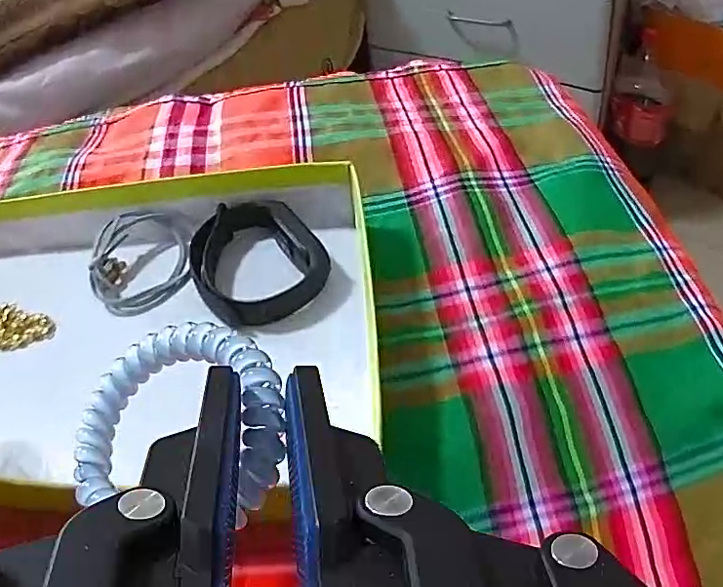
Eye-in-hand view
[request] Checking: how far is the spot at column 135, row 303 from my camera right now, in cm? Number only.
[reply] 24.8
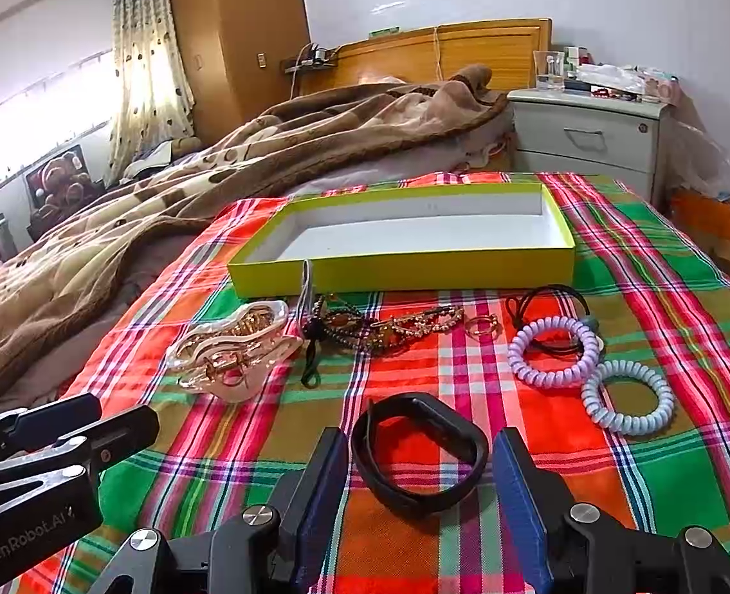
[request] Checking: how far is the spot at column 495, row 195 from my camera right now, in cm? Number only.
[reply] 38.4
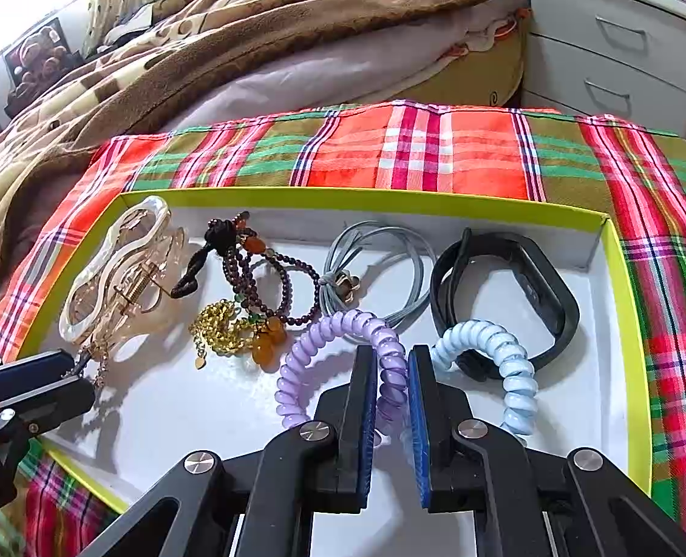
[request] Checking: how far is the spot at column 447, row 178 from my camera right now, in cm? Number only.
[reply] 19.4
